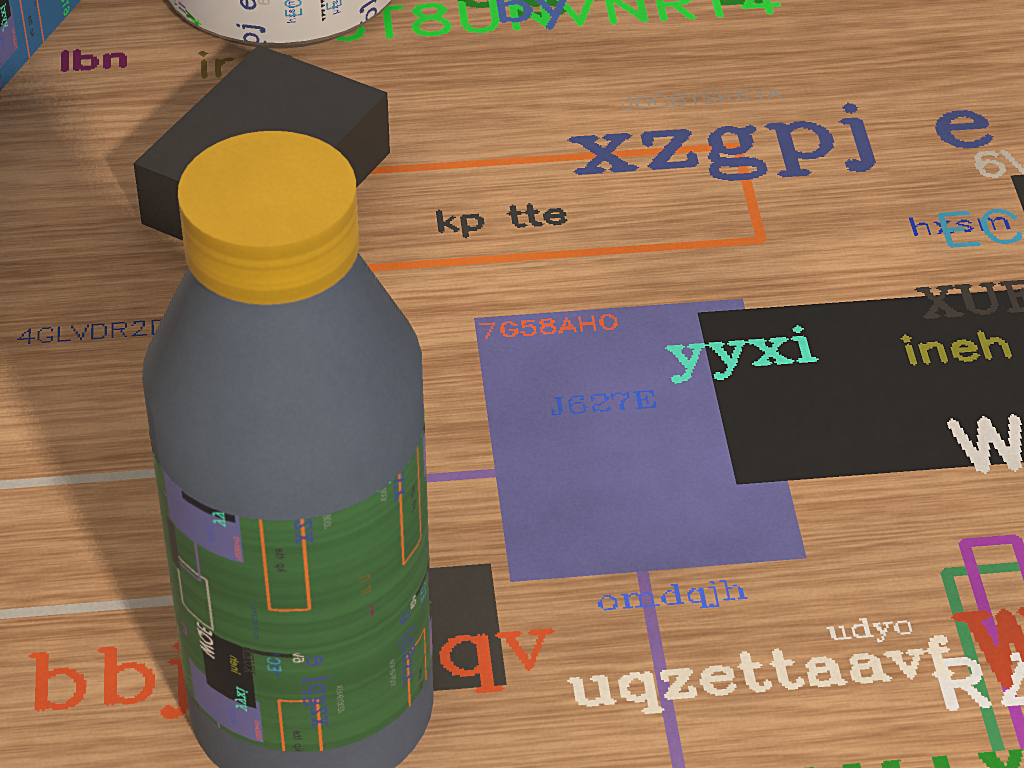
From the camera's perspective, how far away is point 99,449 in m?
0.585

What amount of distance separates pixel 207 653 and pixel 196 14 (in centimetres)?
24.3

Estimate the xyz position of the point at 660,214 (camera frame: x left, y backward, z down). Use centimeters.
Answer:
(-3.7, -64.2, -4.2)

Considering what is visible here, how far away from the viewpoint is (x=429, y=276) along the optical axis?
0.625 meters

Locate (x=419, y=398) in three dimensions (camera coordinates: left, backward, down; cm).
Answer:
(1.7, -46.6, 0.3)

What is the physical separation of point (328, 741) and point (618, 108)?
0.227 metres

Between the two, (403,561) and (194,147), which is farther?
(194,147)

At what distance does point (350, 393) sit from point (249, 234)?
0.120ft

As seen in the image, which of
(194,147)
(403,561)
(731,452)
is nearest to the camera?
(403,561)

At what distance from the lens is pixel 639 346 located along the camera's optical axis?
0.608 meters

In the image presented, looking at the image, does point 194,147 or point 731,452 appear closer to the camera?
point 731,452

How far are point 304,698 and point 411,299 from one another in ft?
0.491

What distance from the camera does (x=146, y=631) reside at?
1.795ft

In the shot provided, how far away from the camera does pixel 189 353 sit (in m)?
0.448

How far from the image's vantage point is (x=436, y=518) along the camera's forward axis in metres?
0.570

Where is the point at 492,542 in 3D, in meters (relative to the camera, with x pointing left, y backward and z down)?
(0.004, -0.565, 0.035)

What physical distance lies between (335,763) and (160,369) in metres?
0.098

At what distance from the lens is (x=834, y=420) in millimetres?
591

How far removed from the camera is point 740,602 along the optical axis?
0.553 metres

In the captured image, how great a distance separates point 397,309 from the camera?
0.466 metres

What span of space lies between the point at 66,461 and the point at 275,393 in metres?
0.151

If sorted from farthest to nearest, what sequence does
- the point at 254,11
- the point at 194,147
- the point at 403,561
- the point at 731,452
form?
the point at 254,11
the point at 194,147
the point at 731,452
the point at 403,561
